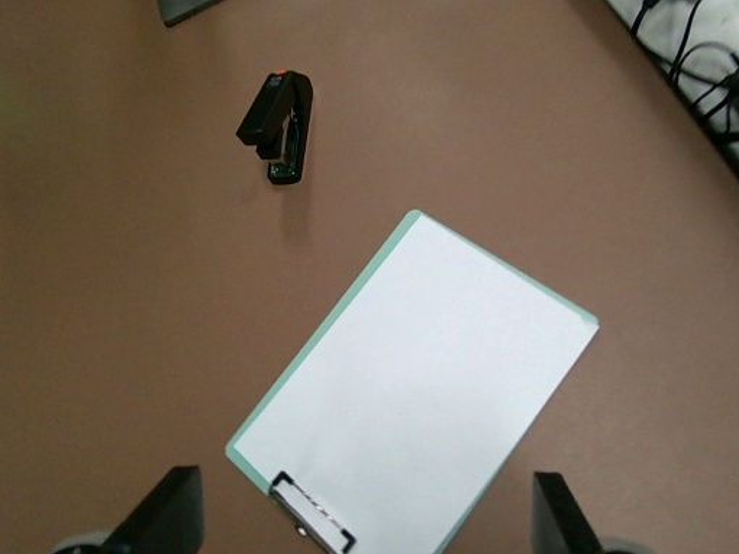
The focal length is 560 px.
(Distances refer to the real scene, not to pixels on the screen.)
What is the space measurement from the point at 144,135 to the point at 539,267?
1.765 ft

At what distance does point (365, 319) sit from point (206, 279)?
198 millimetres

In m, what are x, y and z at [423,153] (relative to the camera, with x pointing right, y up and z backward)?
(0.060, 0.135, -0.611)

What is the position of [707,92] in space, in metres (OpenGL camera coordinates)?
(0.335, 0.183, -0.530)

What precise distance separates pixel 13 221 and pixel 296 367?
473 mm

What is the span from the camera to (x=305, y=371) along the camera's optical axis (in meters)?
0.56

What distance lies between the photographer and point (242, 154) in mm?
688

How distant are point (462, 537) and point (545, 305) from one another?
214 millimetres

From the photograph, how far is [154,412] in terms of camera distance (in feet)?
1.95

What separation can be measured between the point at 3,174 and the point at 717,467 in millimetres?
917

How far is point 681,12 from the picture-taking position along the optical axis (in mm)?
581

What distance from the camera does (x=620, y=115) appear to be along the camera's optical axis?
21.87 inches

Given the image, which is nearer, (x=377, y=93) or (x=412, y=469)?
(x=412, y=469)

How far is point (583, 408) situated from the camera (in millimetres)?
468

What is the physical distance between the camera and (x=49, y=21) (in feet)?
2.98

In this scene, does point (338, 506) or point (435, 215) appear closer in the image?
point (338, 506)

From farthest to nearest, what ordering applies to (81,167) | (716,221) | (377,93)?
(81,167), (377,93), (716,221)

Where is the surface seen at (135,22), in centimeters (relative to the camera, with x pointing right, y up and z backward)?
(-34.3, 37.4, -84.5)

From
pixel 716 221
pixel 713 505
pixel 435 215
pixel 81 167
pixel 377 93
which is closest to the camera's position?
pixel 713 505

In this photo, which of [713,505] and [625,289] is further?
[625,289]

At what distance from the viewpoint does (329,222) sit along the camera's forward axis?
2.016ft

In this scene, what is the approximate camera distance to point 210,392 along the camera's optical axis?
0.58 metres

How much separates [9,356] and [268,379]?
0.34 meters
